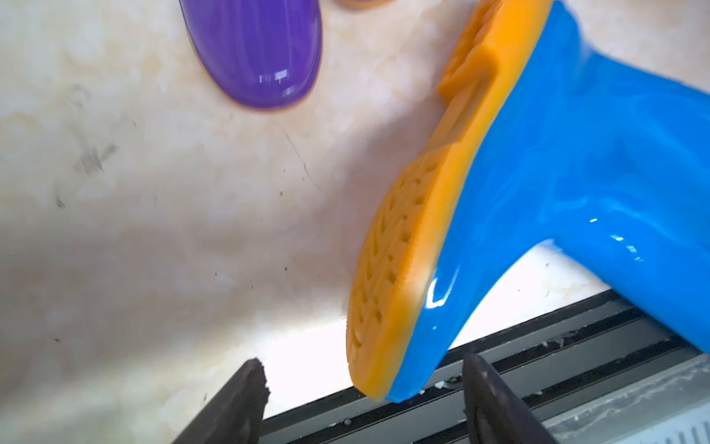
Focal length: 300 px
the point at <499, 85> z distance from camera - 13.5 centimeters
Euclidean the point at <264, 358>–the point at <620, 6> - 35.2 centimeters
3D dist the point at <499, 85> to the point at <398, 113> - 7.9 centimeters
nearer to lens (the point at <563, 52> / the point at <231, 271>) - the point at <563, 52>
sensor-to-point at <401, 112> distance - 20.5 centimeters
the point at <401, 112>–the point at <563, 52> distance - 9.3 centimeters
the point at <398, 113> depth (from camera) - 20.4 centimeters
